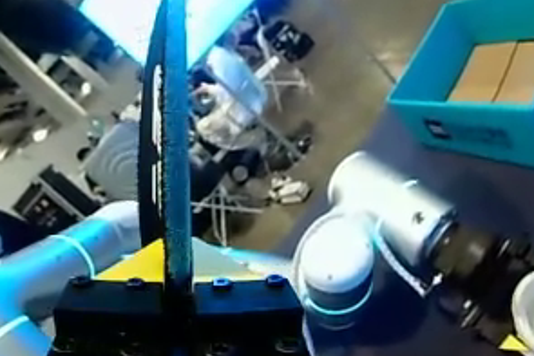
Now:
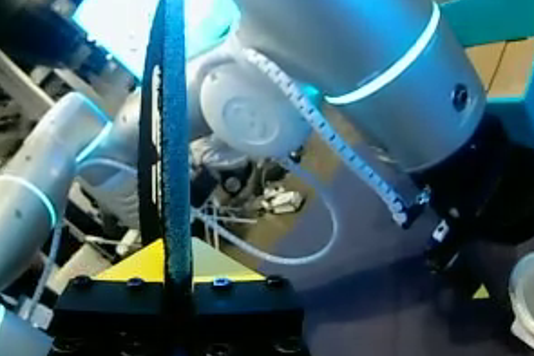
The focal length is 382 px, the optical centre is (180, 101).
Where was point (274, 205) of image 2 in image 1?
[281, 194]
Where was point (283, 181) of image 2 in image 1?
[290, 171]
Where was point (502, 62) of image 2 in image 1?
[512, 63]
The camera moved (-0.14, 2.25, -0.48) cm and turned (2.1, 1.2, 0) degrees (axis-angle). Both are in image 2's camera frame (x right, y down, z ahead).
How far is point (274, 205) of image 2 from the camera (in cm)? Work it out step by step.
In image 1: (281, 194)
Lens distortion: too large to triangulate
Depth ≈ 269.9 cm
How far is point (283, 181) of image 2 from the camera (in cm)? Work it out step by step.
In image 1: (290, 171)
Lens distortion: small
Corrected for the turn = (290, 171) rotated by (-2.1, -1.2, 0) degrees = (282, 185)
Parallax in y = 185 − 181 = 4 px, too small to triangulate
Depth ≈ 297.7 cm
